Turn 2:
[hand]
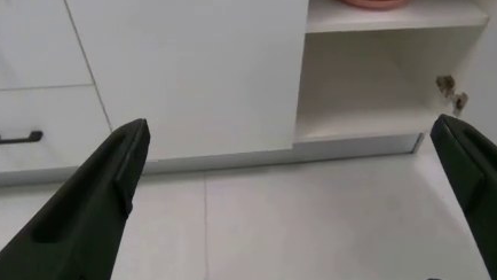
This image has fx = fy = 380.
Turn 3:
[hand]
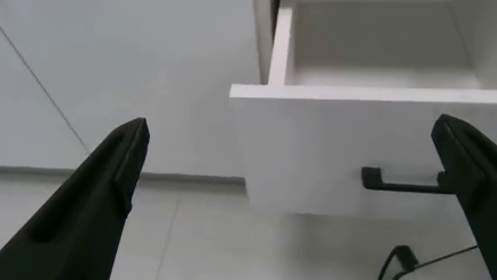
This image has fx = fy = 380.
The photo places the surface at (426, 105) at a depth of thirty-two centimetres.
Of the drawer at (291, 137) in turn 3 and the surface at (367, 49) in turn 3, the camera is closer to the drawer at (291, 137) in turn 3.
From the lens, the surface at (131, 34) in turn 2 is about sixty-three centimetres away.
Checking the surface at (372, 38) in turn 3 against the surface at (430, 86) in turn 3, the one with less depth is the surface at (430, 86) in turn 3.
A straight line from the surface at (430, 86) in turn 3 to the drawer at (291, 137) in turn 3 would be thirty-two centimetres long.
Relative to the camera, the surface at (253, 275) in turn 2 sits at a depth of seventy-five centimetres.
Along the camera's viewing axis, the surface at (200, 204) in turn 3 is eighty-seven centimetres out.
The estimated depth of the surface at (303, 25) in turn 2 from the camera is sixty-six centimetres.
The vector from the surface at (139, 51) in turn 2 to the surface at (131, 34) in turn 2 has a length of three centimetres.
